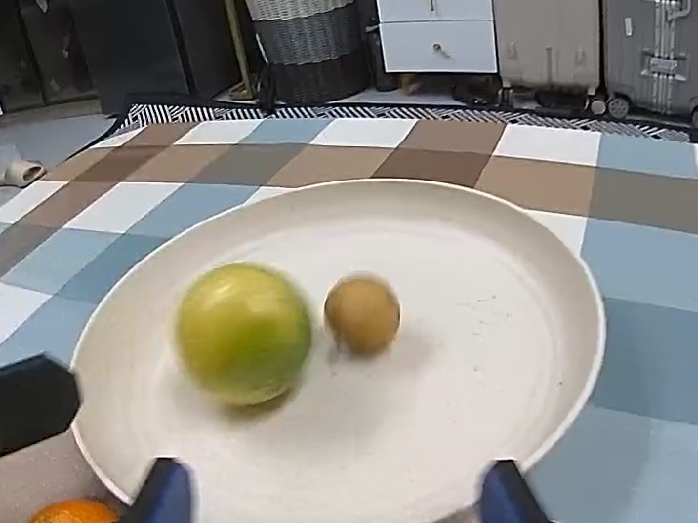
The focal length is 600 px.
Not the length, the width: how wide is the small brown fruit @ (360, 315)? Round it. Don't use digits. Three centimetres
Give me the depth of the cream plate @ (513, 274). Round it. Don't use digits. Twenty-four centimetres
